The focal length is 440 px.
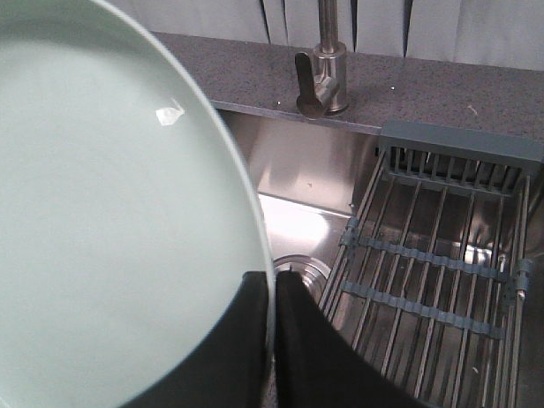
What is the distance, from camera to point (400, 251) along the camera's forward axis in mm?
540

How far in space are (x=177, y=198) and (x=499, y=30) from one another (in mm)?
619

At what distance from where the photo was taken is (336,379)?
0.070m

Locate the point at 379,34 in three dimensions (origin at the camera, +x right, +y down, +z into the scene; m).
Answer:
(0.167, -0.264, 0.676)

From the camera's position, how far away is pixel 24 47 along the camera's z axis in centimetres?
15.0

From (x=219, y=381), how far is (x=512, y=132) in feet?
1.898

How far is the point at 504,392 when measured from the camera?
38.9cm

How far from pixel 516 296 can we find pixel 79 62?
437 mm

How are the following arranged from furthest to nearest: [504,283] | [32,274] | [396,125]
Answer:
[396,125], [504,283], [32,274]

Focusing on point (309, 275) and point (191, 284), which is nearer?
point (191, 284)

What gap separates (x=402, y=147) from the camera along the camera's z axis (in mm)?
574

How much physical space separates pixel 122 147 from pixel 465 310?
1.489 feet

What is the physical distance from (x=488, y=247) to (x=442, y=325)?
12.5 centimetres

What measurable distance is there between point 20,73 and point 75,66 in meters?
0.022

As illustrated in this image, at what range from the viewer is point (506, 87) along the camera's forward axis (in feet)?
1.966

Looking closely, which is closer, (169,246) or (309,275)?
(169,246)

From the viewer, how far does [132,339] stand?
6.21 inches

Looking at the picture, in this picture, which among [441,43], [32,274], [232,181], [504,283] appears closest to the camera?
[232,181]

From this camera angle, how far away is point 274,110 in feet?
2.132

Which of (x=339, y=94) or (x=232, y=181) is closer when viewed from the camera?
(x=232, y=181)

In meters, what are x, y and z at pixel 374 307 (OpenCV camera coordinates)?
(0.118, 0.121, 0.510)

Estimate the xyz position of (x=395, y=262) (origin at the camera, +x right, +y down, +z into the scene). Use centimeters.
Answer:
(14.9, 7.1, 52.9)

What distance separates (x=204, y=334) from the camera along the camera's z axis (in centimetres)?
14.9
